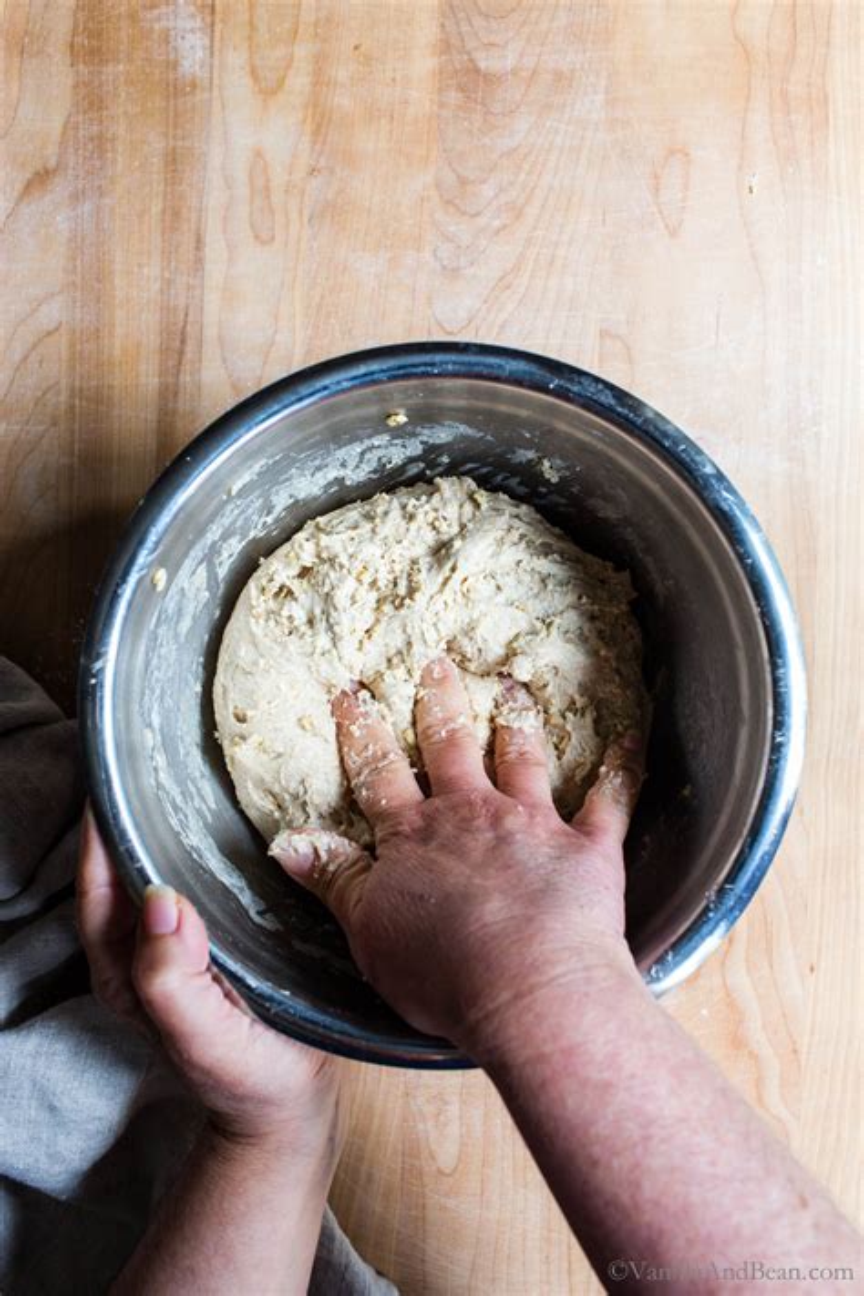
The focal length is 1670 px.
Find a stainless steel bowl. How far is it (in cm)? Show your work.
Position in the image: (589, 502)
Opposite edges: (81, 699), (792, 611)
Size in the image = √((792 − 81)² + (699 − 611)²) = 716 px
Physical size ≈ 28.7 cm
Depth = focal length × physical size / size in the image = 1670 × 28.7 / 716 = 66.9 cm
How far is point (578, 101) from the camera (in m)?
0.79
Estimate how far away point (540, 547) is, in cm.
72.6
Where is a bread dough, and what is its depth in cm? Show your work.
Position in the image: (407, 620)
Opposite edges: (214, 693), (629, 595)
Size in the image = √((629 − 214)² + (693 − 595)²) = 426 px
Physical size ≈ 18.4 cm
Depth = focal length × physical size / size in the image = 1670 × 18.4 / 426 = 72.1 cm
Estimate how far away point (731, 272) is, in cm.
78.6
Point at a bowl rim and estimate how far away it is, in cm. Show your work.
Position in the image: (560, 390)
Opposite edges: (95, 598), (801, 686)
Size in the image = √((801 − 95)² + (686 − 598)²) = 711 px
Physical size ≈ 27.1 cm
Depth = focal length × physical size / size in the image = 1670 × 27.1 / 711 = 63.7 cm
